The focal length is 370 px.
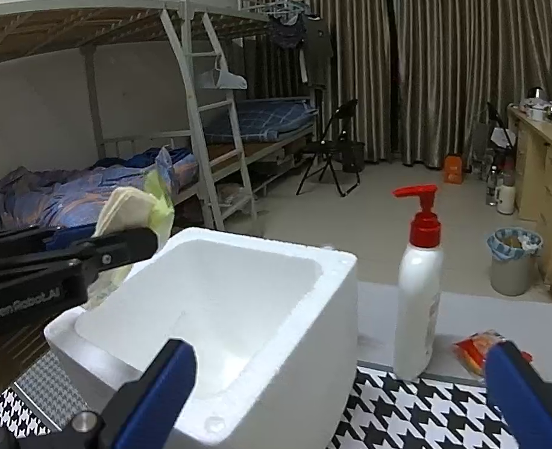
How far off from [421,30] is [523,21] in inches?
40.20

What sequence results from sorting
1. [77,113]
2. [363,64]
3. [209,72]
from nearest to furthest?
[209,72], [77,113], [363,64]

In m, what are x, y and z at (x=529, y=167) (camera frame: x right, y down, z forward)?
(1.650, -0.400, 2.009)

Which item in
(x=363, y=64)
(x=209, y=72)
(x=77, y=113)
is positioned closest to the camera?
(x=209, y=72)

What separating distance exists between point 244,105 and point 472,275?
276.5 cm

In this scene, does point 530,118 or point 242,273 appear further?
point 530,118

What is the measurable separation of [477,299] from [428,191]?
0.244m

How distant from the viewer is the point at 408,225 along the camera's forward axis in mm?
2311

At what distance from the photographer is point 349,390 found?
1.010 ft

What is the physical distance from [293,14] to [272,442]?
121.97 inches

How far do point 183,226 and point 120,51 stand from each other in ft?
4.929

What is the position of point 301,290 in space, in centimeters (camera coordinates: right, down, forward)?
(1.9, 5.1, 28.5)

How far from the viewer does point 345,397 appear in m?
0.299

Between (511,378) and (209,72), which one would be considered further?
(209,72)

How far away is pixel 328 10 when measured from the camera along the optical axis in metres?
3.308

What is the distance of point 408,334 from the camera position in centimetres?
31.3

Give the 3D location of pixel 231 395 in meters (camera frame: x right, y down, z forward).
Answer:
(-0.024, 0.080, 0.162)

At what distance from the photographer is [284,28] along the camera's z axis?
8.703 feet

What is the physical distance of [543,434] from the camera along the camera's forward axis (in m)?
0.058

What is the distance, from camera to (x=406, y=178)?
3.224m

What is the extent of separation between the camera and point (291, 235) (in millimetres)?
2375

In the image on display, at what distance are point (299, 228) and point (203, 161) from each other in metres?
0.856

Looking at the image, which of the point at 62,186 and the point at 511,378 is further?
the point at 62,186
